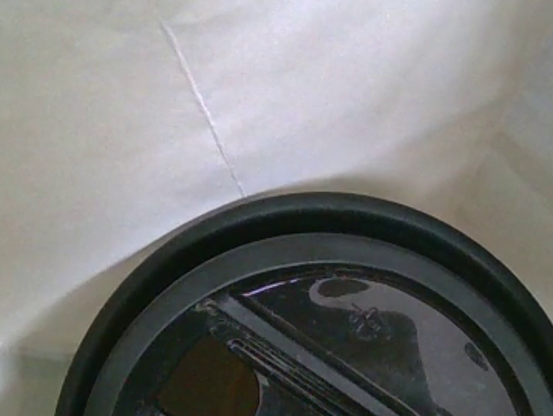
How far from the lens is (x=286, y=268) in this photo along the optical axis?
0.292 ft

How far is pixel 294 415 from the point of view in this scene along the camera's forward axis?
8.5 centimetres

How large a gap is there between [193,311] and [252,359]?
1.1 centimetres

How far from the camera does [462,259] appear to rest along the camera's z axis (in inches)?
3.68

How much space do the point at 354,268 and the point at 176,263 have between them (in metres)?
0.028

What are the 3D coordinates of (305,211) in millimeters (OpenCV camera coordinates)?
(5, 1, 94)

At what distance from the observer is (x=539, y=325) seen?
0.091m

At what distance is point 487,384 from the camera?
0.278 ft

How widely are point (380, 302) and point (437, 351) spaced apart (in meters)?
0.011

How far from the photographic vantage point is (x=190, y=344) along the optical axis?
0.289 ft

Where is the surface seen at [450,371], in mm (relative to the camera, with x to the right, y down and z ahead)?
(25, 24, 86)

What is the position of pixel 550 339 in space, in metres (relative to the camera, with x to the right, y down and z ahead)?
(0.043, 0.020, 0.090)

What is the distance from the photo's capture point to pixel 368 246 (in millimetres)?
89

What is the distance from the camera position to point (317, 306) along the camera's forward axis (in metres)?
0.088

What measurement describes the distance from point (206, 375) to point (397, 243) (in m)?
0.036

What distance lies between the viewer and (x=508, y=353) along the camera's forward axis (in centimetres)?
8.4

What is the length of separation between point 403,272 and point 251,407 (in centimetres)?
3.0
